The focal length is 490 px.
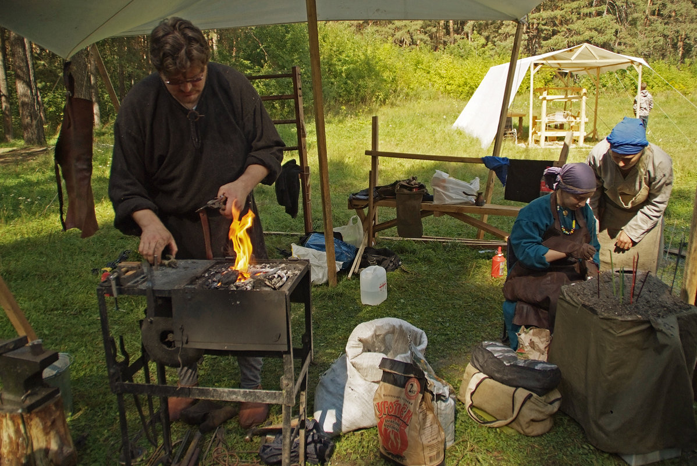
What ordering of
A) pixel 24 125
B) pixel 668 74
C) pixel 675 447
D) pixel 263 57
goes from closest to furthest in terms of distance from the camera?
pixel 675 447 < pixel 24 125 < pixel 263 57 < pixel 668 74

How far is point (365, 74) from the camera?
19172mm

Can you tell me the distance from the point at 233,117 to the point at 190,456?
1802 millimetres

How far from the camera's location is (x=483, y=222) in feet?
18.0

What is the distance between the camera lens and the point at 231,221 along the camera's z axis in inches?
99.7

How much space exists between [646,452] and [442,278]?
2729mm

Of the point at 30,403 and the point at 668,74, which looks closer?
the point at 30,403

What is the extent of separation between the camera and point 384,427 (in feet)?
8.30

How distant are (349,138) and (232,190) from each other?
11.6m

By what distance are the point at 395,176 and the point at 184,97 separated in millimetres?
8041

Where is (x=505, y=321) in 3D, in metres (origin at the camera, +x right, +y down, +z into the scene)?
(1.12, 0.63, 3.46)

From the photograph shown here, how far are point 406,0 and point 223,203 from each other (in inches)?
149

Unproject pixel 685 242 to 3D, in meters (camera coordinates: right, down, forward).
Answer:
(4.12, 0.11, 5.95)

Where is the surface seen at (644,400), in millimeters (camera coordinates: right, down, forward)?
(1491, 845, 2451)

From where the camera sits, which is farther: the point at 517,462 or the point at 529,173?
the point at 529,173

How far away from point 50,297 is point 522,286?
14.1 ft

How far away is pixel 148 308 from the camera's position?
2.10 metres

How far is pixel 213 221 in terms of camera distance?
2533mm

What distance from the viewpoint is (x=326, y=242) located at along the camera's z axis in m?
4.65

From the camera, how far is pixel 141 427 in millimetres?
2904

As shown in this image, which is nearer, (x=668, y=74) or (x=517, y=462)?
(x=517, y=462)

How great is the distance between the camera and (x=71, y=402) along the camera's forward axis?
3053 millimetres

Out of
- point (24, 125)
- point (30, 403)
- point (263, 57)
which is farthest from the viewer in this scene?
point (263, 57)
